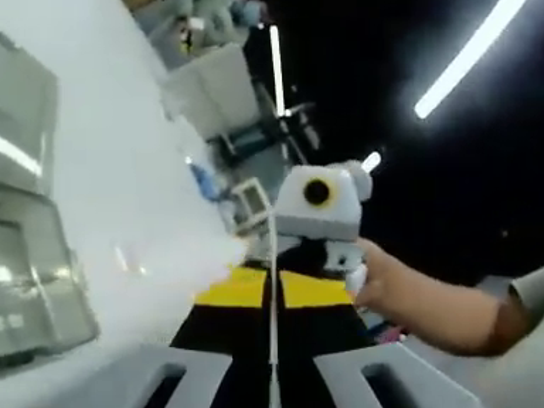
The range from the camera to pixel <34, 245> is 19.0 cm.
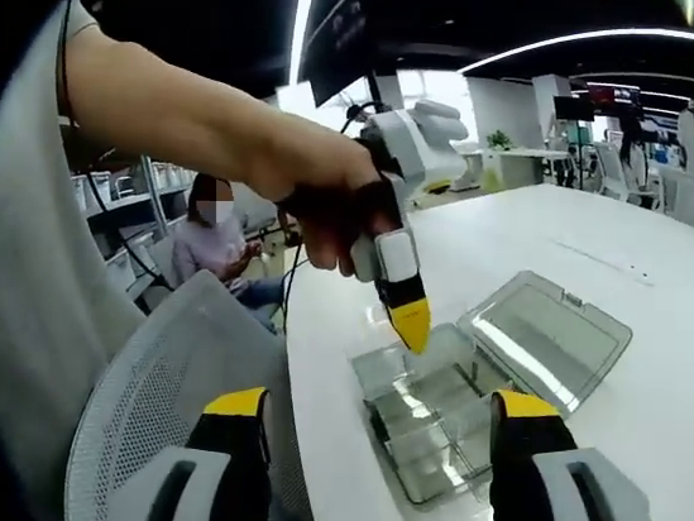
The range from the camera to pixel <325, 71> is 90.6 cm.
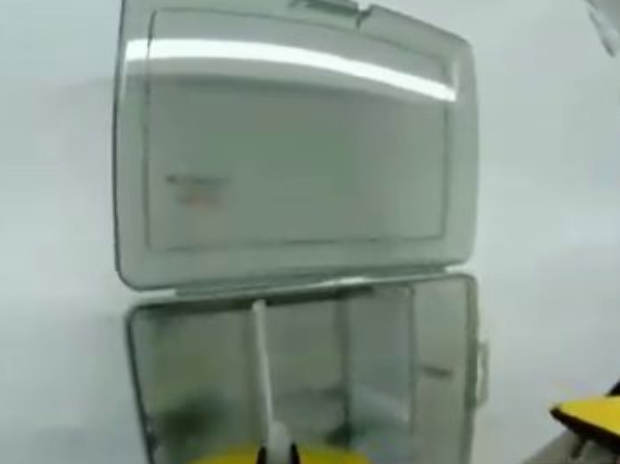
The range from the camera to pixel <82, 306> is 14.3 cm.
